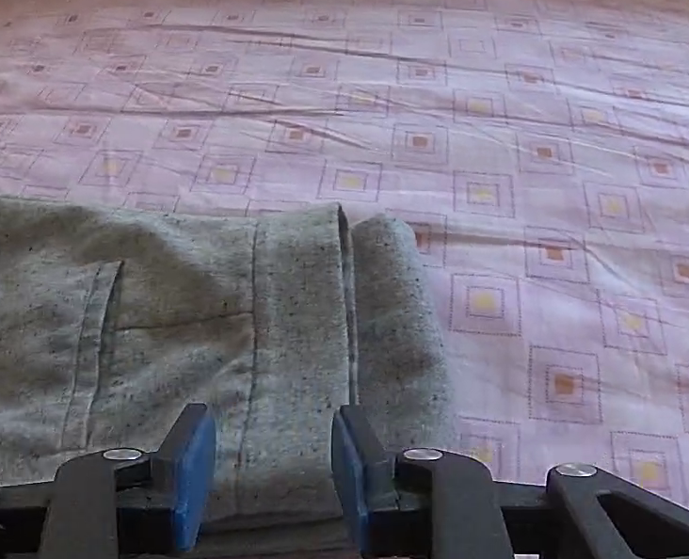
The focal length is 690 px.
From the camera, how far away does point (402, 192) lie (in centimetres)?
42.4

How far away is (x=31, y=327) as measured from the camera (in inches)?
12.19

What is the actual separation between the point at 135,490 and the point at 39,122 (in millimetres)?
480

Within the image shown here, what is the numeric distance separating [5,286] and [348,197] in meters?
0.206

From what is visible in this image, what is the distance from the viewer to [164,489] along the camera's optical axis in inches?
3.63

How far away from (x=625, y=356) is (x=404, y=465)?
0.279m

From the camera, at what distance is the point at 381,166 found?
1.448ft

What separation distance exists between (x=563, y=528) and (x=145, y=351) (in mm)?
251

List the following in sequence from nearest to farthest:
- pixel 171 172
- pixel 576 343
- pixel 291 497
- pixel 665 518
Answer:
pixel 665 518, pixel 291 497, pixel 576 343, pixel 171 172

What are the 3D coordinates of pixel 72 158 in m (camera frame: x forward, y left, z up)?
(0.465, 0.191, 0.086)

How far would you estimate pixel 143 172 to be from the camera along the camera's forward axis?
448mm

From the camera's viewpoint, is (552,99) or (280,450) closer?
(280,450)

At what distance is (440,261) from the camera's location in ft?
1.271

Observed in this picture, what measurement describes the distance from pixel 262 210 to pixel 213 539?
0.681ft

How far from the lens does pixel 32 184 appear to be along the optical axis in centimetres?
44.6

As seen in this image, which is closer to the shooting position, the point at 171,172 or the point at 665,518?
the point at 665,518

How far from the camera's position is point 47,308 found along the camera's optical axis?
1.035 ft

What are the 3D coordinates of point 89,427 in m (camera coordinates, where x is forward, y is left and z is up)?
(0.276, 0.106, -0.063)

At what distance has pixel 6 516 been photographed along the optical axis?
79mm

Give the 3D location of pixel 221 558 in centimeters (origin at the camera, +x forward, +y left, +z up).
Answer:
(27.7, 5.0, -11.8)

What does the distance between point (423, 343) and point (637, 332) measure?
0.124 m

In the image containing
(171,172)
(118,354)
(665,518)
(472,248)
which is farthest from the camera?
(171,172)
